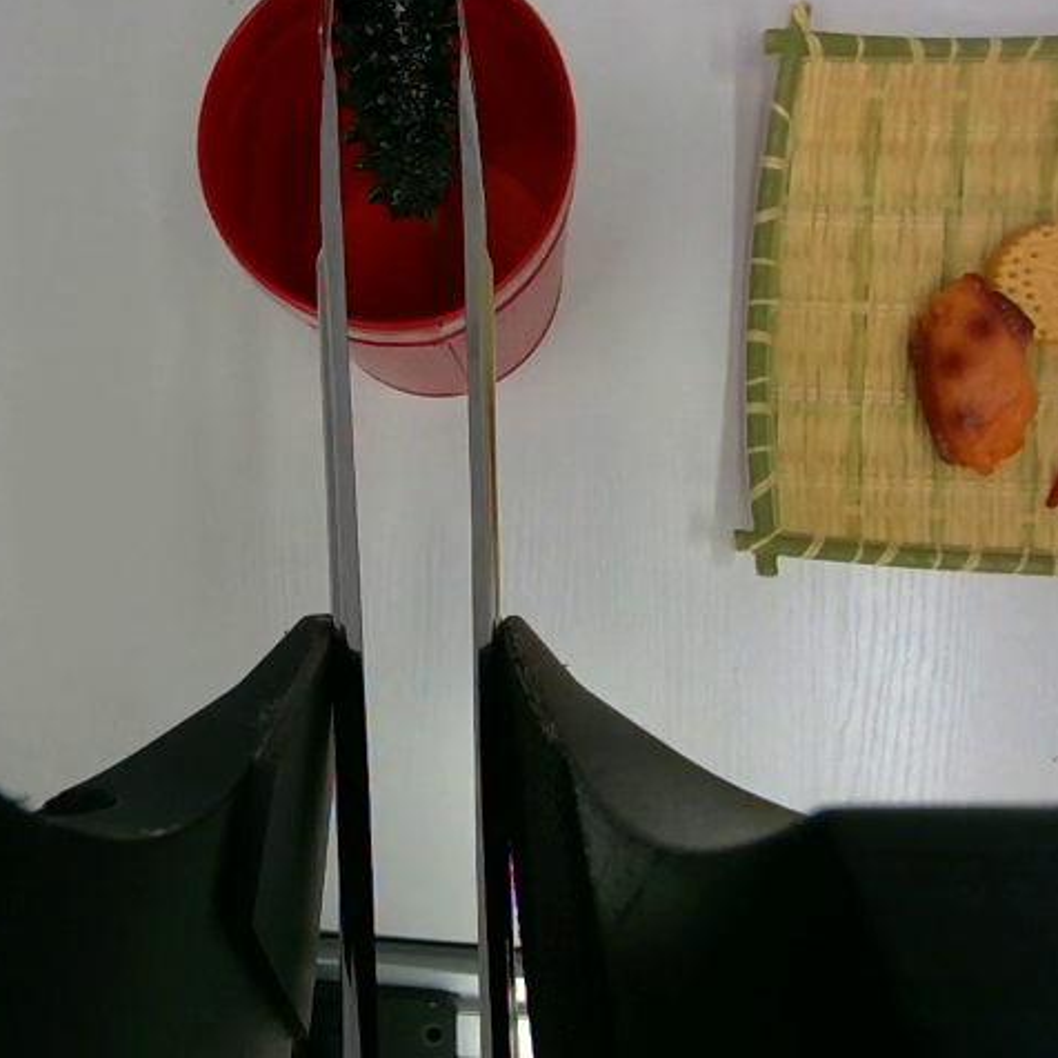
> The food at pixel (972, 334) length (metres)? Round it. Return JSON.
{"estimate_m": 0.08}
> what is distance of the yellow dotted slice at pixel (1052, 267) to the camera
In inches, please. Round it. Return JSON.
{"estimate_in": 13}
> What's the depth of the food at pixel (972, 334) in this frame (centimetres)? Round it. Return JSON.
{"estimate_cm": 33}
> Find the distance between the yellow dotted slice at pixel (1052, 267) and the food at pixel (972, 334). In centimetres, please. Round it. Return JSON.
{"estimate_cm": 4}
